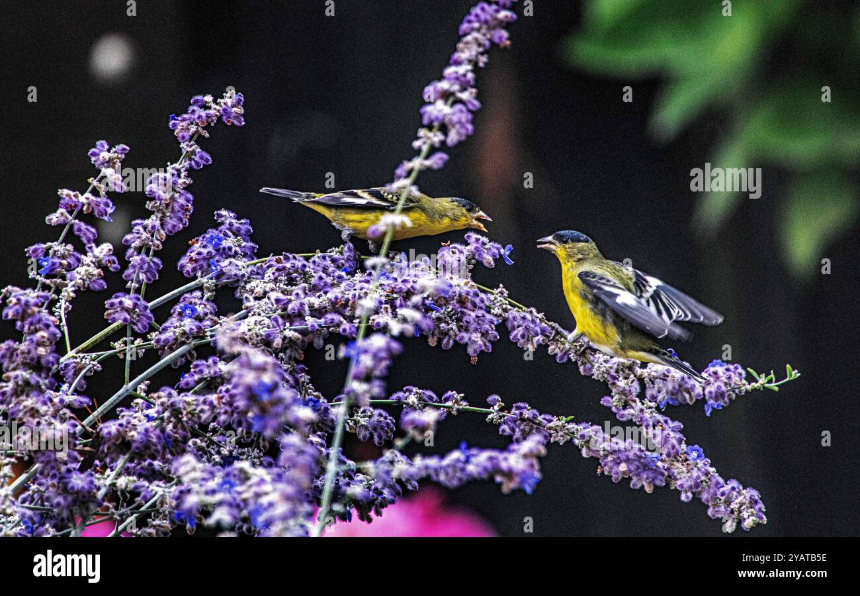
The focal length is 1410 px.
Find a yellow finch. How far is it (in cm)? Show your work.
Position in the image: (384, 203)
Edges: (260, 191), (490, 220)
Size in pixels = sqrt((490 - 260)^2 + (220 - 191)^2) = 232 px
True size: about 11.7 cm
Depth = focal length * true size / size in pixels = 1410 * 11.7 / 232 = 71.1 cm
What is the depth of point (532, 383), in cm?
90.4
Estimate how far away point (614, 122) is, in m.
0.922
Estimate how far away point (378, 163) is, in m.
0.891
